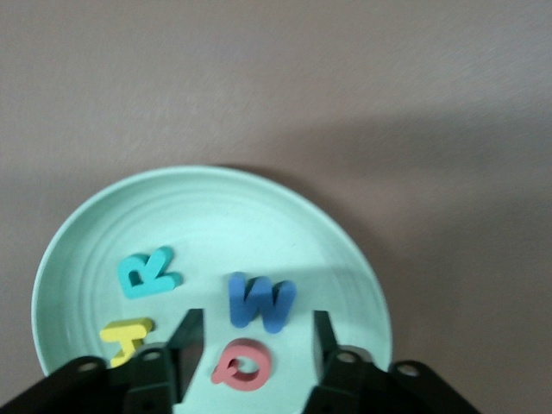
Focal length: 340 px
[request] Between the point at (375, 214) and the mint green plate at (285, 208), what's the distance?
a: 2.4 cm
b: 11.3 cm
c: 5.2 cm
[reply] c
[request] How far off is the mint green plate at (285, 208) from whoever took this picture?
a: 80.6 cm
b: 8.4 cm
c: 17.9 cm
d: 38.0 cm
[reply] c
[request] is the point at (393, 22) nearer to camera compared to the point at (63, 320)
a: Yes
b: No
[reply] a
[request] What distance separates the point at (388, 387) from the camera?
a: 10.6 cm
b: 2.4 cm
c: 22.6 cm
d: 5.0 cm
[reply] a
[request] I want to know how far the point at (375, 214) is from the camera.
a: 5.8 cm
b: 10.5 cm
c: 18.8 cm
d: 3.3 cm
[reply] c
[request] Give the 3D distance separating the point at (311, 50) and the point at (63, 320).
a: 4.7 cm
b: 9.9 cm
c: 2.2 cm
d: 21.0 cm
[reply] d
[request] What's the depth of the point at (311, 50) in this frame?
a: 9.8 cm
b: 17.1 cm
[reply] b
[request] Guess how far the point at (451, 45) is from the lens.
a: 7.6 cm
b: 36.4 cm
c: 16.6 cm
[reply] c
